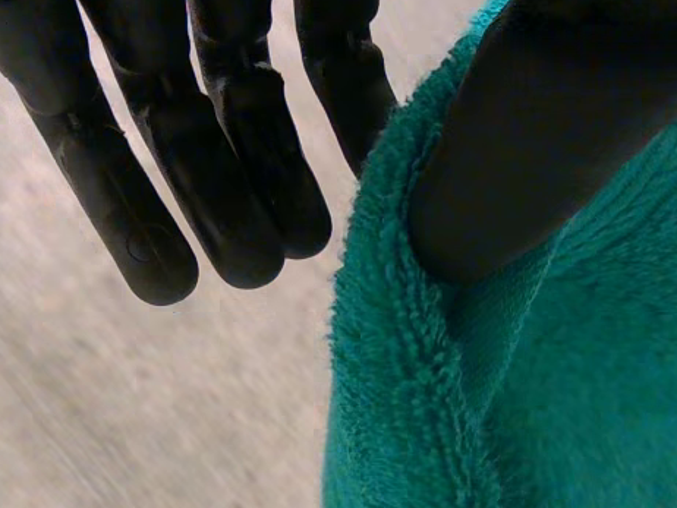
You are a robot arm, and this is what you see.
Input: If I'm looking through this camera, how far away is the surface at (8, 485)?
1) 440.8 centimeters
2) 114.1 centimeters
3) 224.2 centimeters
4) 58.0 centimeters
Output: 4
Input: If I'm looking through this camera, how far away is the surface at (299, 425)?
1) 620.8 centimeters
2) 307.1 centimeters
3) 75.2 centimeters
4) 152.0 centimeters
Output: 3
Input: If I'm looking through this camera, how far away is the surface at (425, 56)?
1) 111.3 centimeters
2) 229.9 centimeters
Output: 1
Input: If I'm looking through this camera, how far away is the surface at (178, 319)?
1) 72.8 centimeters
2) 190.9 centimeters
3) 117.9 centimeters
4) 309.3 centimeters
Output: 1
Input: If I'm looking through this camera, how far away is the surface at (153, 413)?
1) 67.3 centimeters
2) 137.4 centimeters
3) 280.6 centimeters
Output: 1
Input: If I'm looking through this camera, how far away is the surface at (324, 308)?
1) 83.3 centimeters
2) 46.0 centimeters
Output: 1
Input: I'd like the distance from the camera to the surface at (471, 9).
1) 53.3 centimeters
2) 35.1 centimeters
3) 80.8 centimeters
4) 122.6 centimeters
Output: 4
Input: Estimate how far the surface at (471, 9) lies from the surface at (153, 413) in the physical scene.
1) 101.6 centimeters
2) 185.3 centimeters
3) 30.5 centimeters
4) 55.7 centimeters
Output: 1
